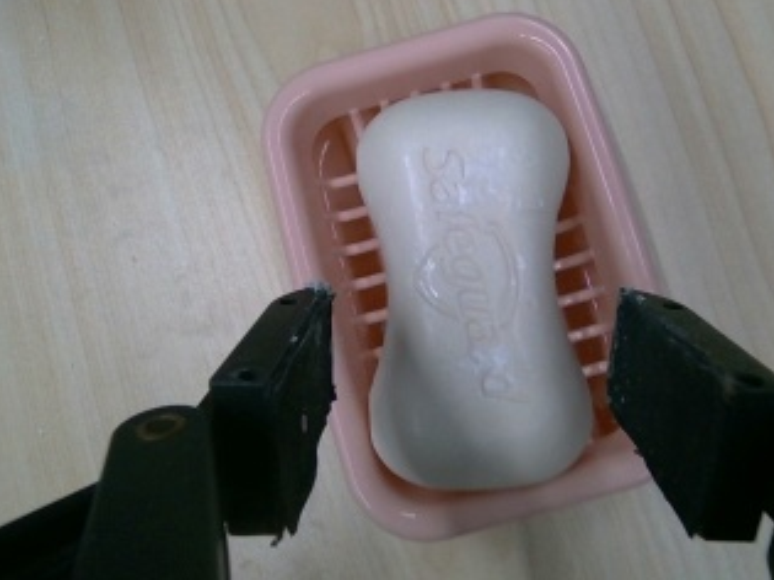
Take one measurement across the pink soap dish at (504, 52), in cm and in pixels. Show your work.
True span: about 11.9 cm
Edges: (409, 40), (535, 513)
Apparent span = sqrt((535 - 409)^2 + (513 - 40)^2) = 489 px
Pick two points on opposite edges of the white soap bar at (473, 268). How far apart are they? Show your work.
True span: about 8.9 cm
Edges: (464, 91), (485, 488)
Apparent span = sqrt((485 - 464)^2 + (488 - 91)^2) = 398 px
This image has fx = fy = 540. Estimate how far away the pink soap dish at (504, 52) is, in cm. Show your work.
Distance = focal length * true span / apparent span = 540 * 11.9 / 489 = 13.1 cm
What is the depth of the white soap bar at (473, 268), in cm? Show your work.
Distance = focal length * true span / apparent span = 540 * 8.9 / 398 = 12.1 cm
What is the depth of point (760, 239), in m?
0.16
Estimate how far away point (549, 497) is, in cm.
12.3
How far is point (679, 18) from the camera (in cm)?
16.6
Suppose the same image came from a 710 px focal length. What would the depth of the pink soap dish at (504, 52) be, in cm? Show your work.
Distance = focal length * true span / apparent span = 710 * 11.9 / 489 = 17.3 cm
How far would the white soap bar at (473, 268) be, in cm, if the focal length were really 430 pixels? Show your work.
Distance = focal length * true span / apparent span = 430 * 8.9 / 398 = 9.6 cm
